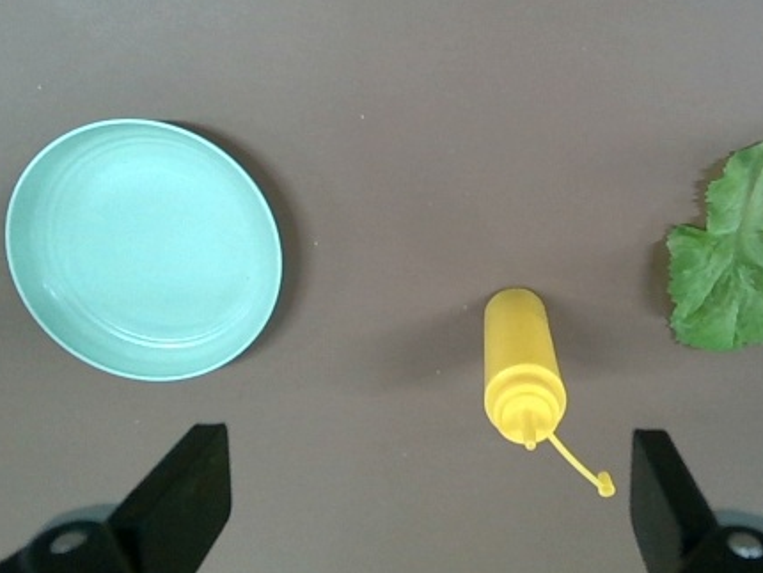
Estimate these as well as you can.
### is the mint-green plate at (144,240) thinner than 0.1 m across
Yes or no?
No

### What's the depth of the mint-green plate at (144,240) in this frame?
0.511 m

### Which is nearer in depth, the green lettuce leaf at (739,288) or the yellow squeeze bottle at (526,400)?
The yellow squeeze bottle

